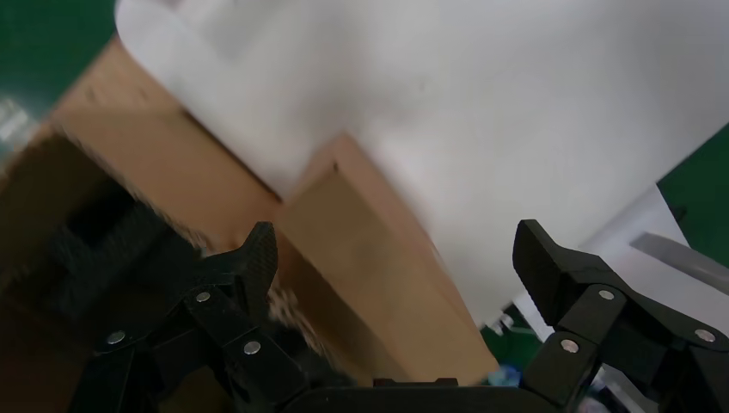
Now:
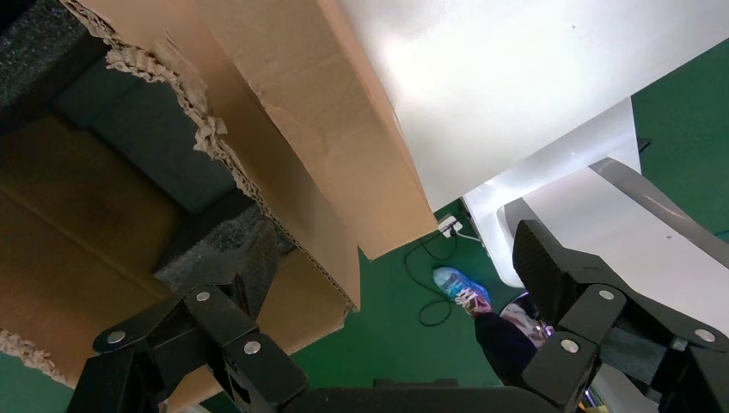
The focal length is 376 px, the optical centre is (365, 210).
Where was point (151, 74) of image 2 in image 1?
hidden
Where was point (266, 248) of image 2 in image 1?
on the gripper
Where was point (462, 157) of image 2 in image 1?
[500, 266]
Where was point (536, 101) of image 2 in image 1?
[557, 206]
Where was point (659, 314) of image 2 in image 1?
on the gripper
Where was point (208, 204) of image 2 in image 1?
hidden
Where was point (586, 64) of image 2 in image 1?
[596, 169]
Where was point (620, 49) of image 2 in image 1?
[623, 151]
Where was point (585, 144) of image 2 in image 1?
[618, 223]
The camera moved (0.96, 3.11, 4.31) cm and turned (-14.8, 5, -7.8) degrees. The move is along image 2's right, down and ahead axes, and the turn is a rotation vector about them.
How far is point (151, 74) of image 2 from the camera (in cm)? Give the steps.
Same point in image 1: hidden, so can't triangulate
Depth by eye ~ 21.7 cm
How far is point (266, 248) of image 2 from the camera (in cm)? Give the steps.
Same point in image 1: it moves with the camera, so can't triangulate
Depth by eye ~ 14.5 cm
